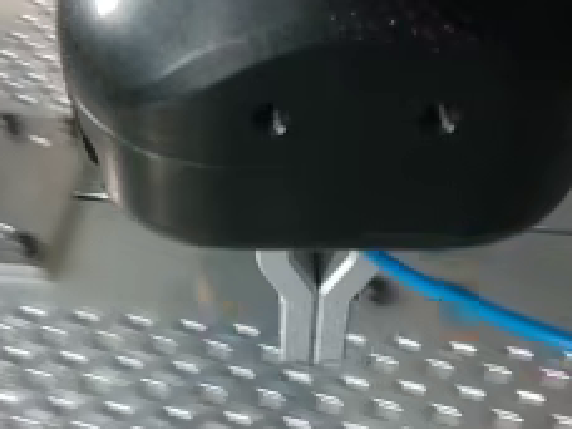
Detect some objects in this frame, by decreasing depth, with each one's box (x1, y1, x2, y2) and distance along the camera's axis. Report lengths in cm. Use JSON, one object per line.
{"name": "black bolt", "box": [13, 231, 43, 261], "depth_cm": 30.1}
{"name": "black bolt", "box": [361, 278, 396, 306], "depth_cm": 29.8}

